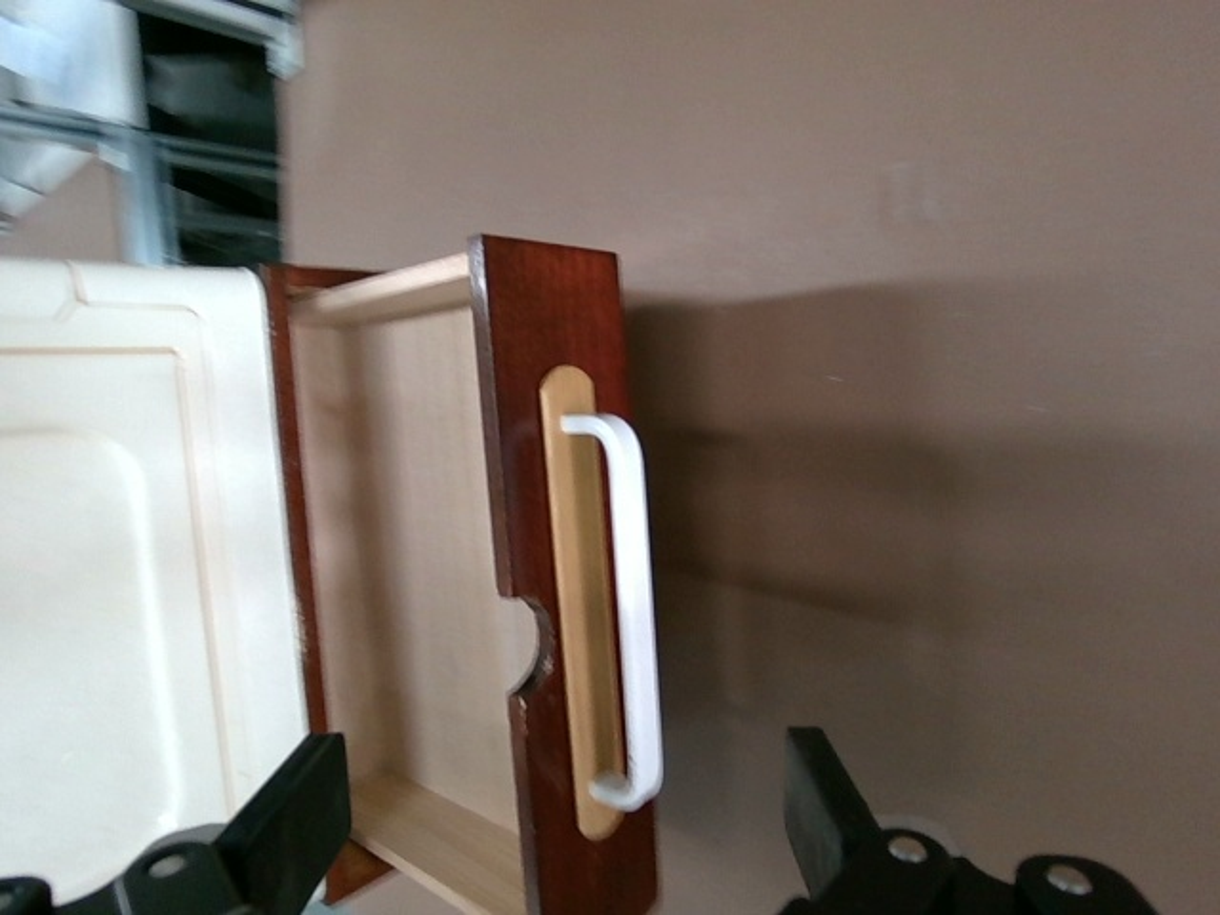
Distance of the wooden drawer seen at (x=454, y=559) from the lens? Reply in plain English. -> Looks like 15.3 in.
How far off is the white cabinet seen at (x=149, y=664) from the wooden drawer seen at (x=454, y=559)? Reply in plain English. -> About 5.8 in, straight-line.
